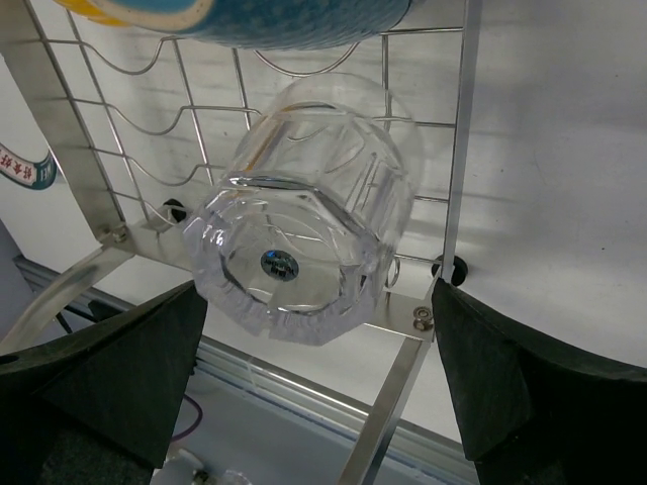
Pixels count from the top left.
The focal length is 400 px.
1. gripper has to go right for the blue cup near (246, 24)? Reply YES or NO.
NO
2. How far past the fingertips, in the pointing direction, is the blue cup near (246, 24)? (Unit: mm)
7 millimetres in the pointing direction.
